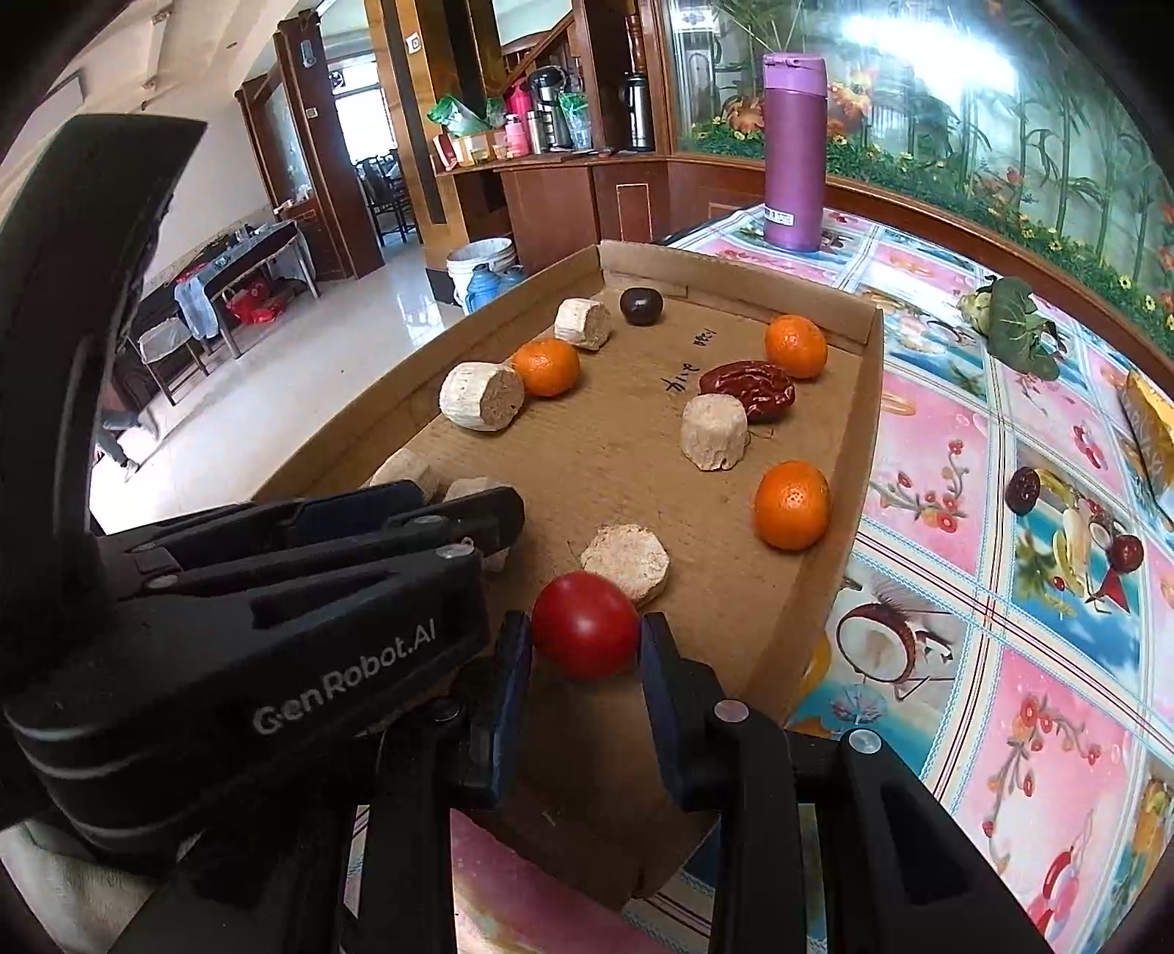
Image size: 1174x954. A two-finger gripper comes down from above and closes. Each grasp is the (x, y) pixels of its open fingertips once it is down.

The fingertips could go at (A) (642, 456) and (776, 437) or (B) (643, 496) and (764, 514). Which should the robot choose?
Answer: A

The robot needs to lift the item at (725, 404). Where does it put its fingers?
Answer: [[656, 433], [767, 452]]

